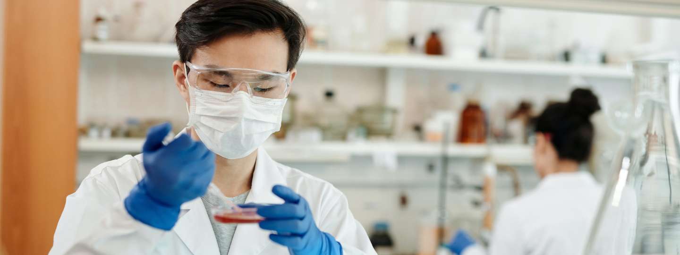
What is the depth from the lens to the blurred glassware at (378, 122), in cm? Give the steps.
Edge pixels: (354, 113), (397, 113)
Physical size across the view ≈ 21.7 cm
Size in pixels = 397 − 354 = 43 px
Focal length ≈ 520 px
Distance from the camera = focal length × physical size / size in pixels = 520 × 21.7 / 43 = 262.4 cm
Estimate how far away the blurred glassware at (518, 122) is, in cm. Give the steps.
Edge pixels: (524, 100), (513, 143)
Physical size across the view ≈ 24.2 cm
Size in pixels = √((524 − 513)² + (143 − 100)²) = 44 px
Distance from the camera = focal length × physical size / size in pixels = 520 × 24.2 / 44 = 286.0 cm
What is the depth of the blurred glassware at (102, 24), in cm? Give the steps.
Edge pixels: (101, 7), (101, 41)
Physical size across the view ≈ 13.7 cm
Size in pixels = 41 − 7 = 34 px
Distance from the camera = focal length × physical size / size in pixels = 520 × 13.7 / 34 = 209.5 cm
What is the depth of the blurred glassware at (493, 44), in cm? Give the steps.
Edge pixels: (489, 6), (486, 58)
Physical size across the view ≈ 27.9 cm
Size in pixels = √((489 − 486)² + (58 − 6)²) = 52 px
Distance from the camera = focal length × physical size / size in pixels = 520 × 27.9 / 52 = 279.0 cm
